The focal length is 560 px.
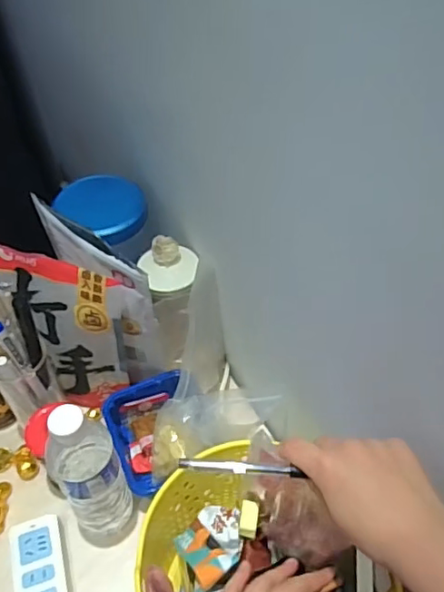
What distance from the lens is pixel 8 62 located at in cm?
168.5

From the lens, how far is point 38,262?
659 millimetres

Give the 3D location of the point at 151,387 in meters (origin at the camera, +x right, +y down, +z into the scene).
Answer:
(-0.096, 0.124, 0.755)

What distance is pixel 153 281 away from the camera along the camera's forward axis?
0.747 m

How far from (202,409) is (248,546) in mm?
174

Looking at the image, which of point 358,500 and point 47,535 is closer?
point 358,500

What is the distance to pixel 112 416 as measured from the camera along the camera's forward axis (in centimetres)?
73.7

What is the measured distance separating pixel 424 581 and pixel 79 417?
0.320 metres

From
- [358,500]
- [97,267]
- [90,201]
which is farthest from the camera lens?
[90,201]

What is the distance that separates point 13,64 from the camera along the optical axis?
66.55 inches

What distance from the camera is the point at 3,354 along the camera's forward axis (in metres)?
0.618

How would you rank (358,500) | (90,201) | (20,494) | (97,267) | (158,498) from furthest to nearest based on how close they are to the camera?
(90,201)
(20,494)
(97,267)
(158,498)
(358,500)

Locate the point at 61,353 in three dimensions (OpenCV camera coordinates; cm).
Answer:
(-20.7, 7.4, 72.0)

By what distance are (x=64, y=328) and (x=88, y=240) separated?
12.2 cm

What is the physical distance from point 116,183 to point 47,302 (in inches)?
8.67

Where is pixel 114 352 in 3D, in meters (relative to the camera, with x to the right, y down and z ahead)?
(-0.135, 0.072, 0.703)

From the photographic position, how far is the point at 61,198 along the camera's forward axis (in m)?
0.805

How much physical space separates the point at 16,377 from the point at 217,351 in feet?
0.879

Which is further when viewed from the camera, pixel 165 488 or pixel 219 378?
pixel 219 378

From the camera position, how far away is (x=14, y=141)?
5.932ft

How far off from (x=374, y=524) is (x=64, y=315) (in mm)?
457

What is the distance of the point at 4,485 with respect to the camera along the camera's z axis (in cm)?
71.1

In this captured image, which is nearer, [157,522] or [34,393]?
[157,522]
